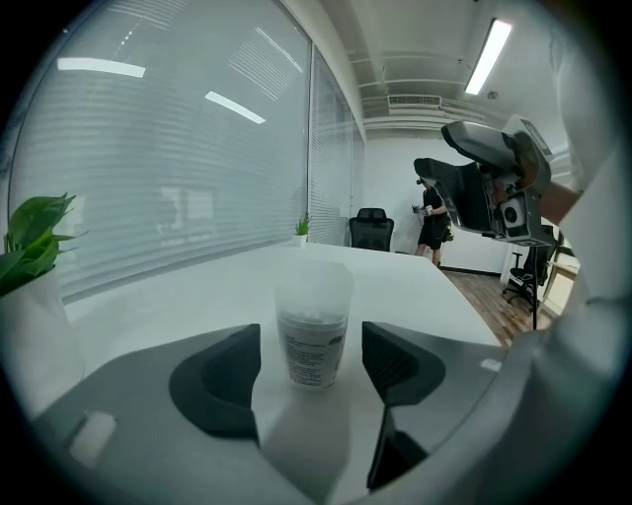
Need the farther of pixel x=403, y=208 and the container at pixel x=315, y=331 from the camera. pixel x=403, y=208
what depth is pixel x=250, y=308 at
I need it in cm. Leave out the unit. 18.7
Check whether the distance from the camera to pixel x=329, y=224 is below 200 centimeters. Yes
Camera-to-pixel x=232, y=126 range? I need it in cm. Leave out the unit. 35.3
Which is at a greater distance from the camera, pixel x=444, y=302 or pixel x=357, y=128? pixel x=357, y=128
How far is pixel x=365, y=124 from where the picture was taken? I need it in cm. Leave out the unit. 215.3
How far do you reckon the container at pixel x=315, y=331 is from pixel x=329, y=224? I need it in cm. Leave out the unit. 112.0
